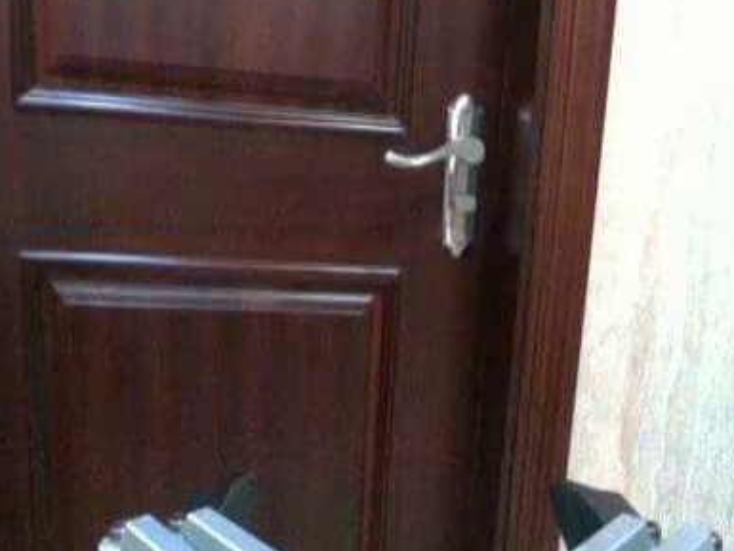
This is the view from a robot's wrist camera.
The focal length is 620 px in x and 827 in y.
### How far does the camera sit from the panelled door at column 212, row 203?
77.2 cm

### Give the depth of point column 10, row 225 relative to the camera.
74.4 cm

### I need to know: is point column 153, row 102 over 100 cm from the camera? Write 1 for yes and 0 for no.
0

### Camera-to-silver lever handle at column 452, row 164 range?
78.3 cm

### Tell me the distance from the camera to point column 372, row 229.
80.4 cm

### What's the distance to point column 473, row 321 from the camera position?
84.2 cm

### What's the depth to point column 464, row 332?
84.2 cm

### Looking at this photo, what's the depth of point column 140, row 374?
79.5 cm

